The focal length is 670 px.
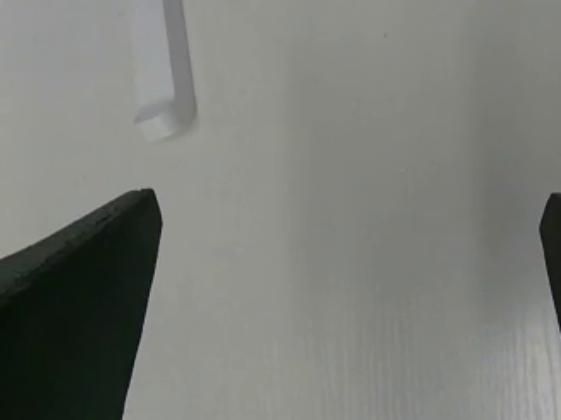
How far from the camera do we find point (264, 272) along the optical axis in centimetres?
38.5

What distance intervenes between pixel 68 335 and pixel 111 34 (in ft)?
1.345

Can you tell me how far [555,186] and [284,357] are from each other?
172 mm

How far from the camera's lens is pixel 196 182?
421 millimetres

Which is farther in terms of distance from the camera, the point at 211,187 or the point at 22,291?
the point at 211,187

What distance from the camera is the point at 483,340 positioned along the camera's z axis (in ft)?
1.037

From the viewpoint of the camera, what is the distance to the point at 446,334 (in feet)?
1.070

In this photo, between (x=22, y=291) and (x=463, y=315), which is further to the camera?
(x=463, y=315)

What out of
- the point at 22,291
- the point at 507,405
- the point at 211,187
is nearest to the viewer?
the point at 22,291

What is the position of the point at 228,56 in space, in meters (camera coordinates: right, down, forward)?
(-0.032, -0.096, 0.424)

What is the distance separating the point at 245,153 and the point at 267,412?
151 mm

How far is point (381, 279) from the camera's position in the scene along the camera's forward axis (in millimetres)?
348

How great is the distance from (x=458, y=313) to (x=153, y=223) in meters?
0.219

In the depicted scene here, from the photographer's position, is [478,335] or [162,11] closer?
[478,335]

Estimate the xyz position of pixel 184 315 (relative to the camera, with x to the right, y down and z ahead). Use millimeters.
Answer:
(-57, 64, 411)

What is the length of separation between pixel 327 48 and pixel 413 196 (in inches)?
4.17

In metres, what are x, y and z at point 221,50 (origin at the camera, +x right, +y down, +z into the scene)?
(-0.036, -0.101, 0.428)

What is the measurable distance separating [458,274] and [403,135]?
8.1 centimetres

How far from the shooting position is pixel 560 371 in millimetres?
298

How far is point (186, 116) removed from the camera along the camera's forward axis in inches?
16.82

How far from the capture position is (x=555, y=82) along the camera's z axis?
0.320 m

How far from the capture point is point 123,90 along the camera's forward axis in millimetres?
467

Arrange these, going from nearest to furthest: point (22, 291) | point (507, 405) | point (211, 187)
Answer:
point (22, 291), point (507, 405), point (211, 187)
